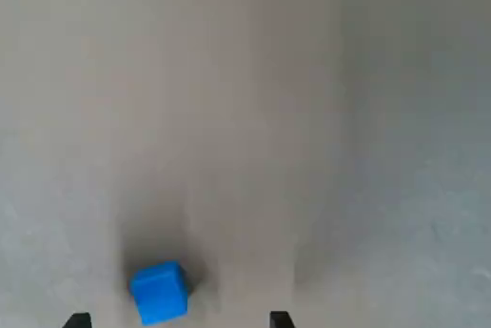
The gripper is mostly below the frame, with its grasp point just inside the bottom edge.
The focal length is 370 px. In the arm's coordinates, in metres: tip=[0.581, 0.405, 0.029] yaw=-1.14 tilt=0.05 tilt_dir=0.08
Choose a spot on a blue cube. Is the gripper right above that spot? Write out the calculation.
Blue cube: at (159, 291)
Going straight down, the gripper lands at: (184, 313)
Error right in the image ≈ -0.011 m
Error up in the image ≈ 0.010 m
Image right, in the arm's axes = (cos(yaw), sin(yaw)) = (cos(-1.14), sin(-1.14)) = (0.418, -0.909)
Image up, in the arm's axes = (-sin(yaw), cos(yaw)) = (0.909, 0.418)
Move = error right * image right + error up * image up = -0.011 * (0.418, -0.909) + 0.010 * (0.909, 0.418) = (0.004, 0.014) m
New position = tip + move = (0.581, 0.405) + (0.004, 0.014) = (0.585, 0.419) m
Length of the move = sqrt(0.004^2 + 0.014^2) = 0.015 m
Lined up (within 0.02 m)? 0.015 < 0.02, so yes
